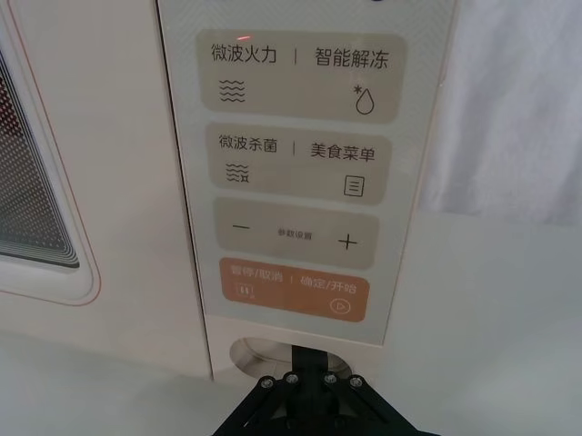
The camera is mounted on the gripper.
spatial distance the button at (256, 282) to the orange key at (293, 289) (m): 0.015
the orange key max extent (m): 0.059
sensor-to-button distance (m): 0.142
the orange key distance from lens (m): 0.139
